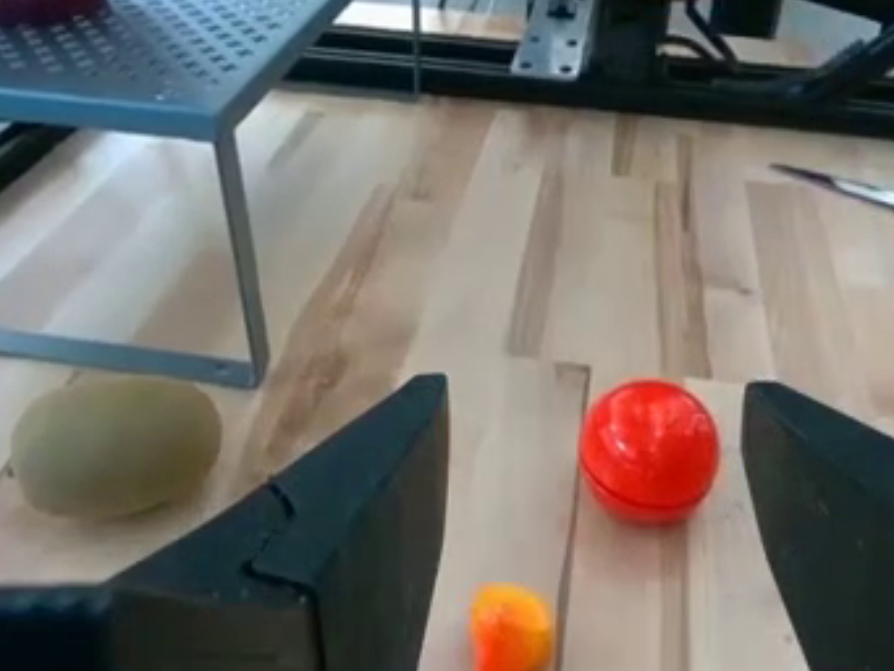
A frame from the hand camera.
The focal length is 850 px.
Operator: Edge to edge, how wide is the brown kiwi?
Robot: Approximately 4.9 centimeters.
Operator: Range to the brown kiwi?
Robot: About 29.9 centimeters.
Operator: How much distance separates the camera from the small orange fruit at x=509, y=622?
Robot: About 26.7 centimeters.
